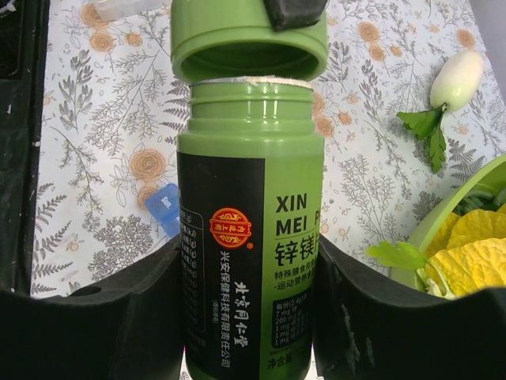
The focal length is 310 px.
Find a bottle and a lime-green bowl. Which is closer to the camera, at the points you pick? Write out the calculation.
Bottle: pixel (250, 146), depth ≈ 8.1 cm
Lime-green bowl: pixel (489, 180), depth ≈ 40.6 cm
Compare the depths: 8.1 < 40.6
Answer: bottle
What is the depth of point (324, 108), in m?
0.440
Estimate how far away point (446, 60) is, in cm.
52.6
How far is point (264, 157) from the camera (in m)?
0.082
